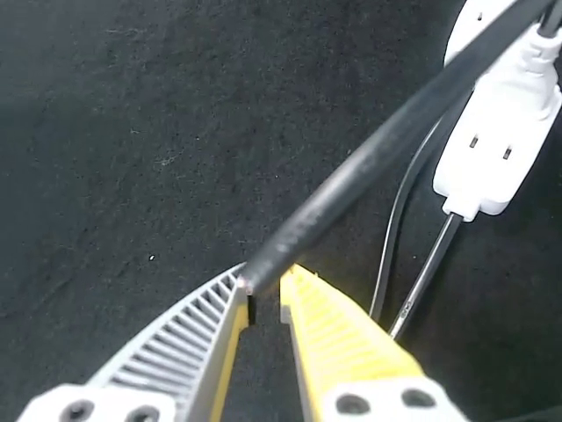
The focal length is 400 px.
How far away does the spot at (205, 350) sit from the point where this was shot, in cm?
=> about 9.0 centimeters
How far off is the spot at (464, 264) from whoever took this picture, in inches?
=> about 5.9 inches
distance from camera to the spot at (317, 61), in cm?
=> about 19.9 centimeters
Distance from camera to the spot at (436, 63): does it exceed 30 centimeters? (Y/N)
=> N
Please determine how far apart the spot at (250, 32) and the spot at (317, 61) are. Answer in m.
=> about 0.045 meters
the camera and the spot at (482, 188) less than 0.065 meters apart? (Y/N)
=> N
